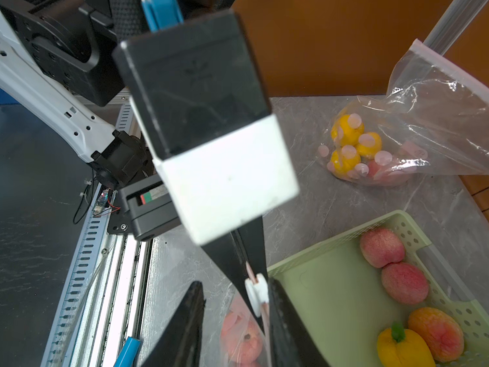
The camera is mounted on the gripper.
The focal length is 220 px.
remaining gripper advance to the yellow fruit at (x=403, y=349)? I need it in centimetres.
10.9 centimetres

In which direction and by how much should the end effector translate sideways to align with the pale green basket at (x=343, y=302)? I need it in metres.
0.187 metres to the right

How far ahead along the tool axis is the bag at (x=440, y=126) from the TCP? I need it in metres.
0.277 metres

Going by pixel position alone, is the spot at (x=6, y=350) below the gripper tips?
yes

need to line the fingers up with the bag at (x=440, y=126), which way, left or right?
right

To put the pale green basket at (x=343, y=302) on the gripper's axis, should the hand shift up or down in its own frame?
down

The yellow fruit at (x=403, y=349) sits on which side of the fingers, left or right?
right

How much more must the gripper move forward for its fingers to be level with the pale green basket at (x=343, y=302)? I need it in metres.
0.184 metres

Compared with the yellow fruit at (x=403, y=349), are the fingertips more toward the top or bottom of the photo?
top

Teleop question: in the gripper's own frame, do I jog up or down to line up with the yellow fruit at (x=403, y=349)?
down

